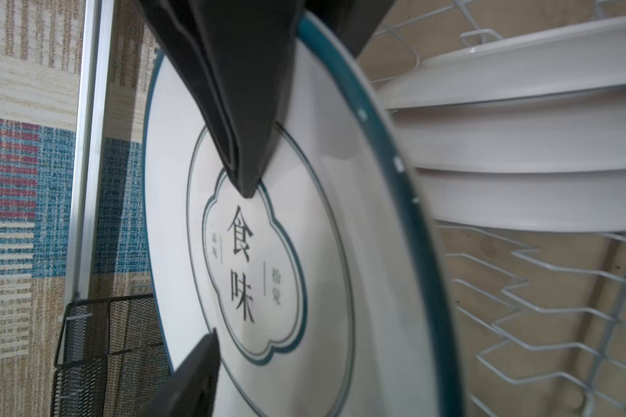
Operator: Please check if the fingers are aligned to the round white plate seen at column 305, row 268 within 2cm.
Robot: Nope
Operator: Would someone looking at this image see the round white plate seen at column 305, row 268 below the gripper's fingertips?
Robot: Nope
